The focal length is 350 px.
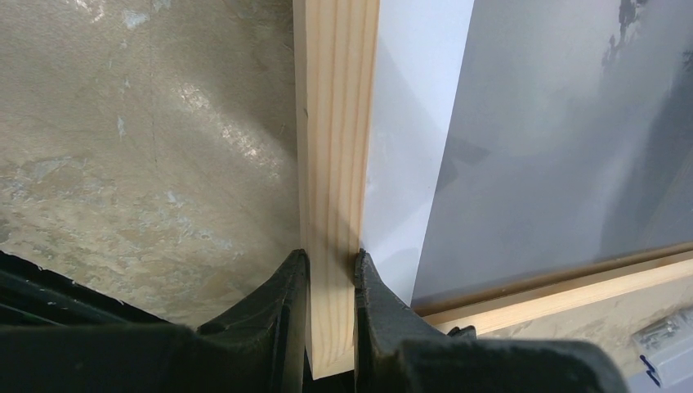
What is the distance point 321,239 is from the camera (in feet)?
0.424

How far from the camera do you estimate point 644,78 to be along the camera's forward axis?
18.9cm

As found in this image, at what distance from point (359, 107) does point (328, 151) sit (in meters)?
0.017

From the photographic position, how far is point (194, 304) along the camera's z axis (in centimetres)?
22.5

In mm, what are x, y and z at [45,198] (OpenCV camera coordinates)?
(-138, -1, 156)

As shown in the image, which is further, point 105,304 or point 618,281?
point 618,281

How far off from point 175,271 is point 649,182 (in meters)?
0.322

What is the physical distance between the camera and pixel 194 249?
0.643 ft

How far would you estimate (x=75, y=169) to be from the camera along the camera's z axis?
0.495ft

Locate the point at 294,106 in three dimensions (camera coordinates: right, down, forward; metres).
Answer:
(-0.026, -0.042, 0.159)

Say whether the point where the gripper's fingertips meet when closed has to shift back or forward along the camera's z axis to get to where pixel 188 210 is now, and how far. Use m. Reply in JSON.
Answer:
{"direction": "forward", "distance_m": 0.031}

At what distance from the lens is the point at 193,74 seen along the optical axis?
140 millimetres

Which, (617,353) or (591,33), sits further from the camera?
(617,353)

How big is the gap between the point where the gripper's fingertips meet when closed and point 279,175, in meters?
0.057

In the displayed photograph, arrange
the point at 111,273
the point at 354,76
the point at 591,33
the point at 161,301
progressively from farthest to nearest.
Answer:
the point at 161,301 → the point at 111,273 → the point at 591,33 → the point at 354,76

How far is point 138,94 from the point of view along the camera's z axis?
139 mm

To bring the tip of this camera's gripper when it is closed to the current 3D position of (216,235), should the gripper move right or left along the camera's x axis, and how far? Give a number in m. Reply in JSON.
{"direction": "left", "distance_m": 0.067}

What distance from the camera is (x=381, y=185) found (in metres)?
0.176

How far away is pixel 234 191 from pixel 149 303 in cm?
9.9

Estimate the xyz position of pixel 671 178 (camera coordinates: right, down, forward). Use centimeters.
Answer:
(23.3, -1.5, 25.3)

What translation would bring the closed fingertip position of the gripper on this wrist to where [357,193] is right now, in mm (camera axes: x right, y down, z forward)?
(10, -26, -26)

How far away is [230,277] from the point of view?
0.713ft

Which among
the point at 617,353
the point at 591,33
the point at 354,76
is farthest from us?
the point at 617,353

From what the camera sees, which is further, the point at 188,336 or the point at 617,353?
the point at 617,353

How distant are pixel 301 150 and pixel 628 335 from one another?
609 millimetres

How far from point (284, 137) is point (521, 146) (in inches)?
5.02

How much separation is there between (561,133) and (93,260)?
264 mm
